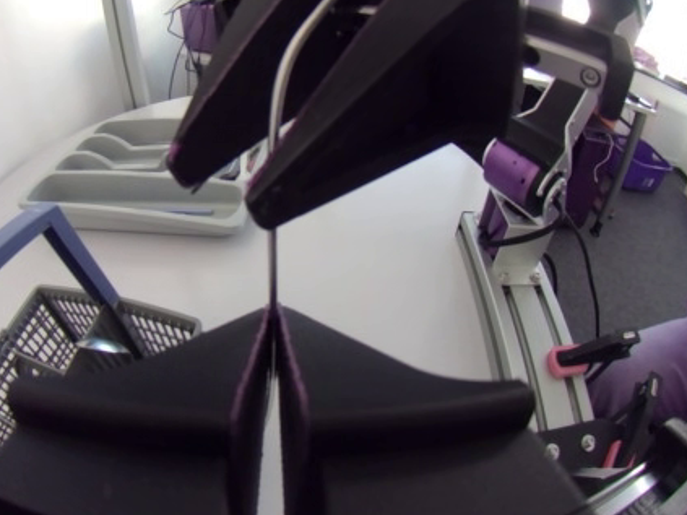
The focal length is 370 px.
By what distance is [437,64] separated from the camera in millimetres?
87

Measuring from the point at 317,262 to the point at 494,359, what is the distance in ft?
0.716

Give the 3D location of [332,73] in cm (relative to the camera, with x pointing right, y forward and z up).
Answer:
(-0.1, 7.1, 3.9)

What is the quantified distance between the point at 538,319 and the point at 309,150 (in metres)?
0.328

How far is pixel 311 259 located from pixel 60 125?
85.1 cm

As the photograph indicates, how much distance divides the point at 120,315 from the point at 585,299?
5.561 feet

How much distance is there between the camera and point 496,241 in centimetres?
34.3

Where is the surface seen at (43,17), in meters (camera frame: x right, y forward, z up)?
(-0.736, 0.547, 0.617)

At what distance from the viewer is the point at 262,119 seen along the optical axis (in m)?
0.103

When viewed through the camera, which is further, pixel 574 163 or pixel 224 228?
pixel 574 163

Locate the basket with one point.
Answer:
(33, 367)

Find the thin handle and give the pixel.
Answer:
[273, 265]

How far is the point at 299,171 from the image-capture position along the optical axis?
2.91 inches

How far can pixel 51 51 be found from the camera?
24.28 inches

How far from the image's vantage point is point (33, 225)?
0.427ft

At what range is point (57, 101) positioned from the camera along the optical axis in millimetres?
694

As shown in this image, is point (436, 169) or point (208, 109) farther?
point (436, 169)

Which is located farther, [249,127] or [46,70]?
[46,70]

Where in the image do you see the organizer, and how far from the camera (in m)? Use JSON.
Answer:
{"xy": [135, 195], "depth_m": 0.466}

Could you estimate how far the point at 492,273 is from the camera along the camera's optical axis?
36.1 cm
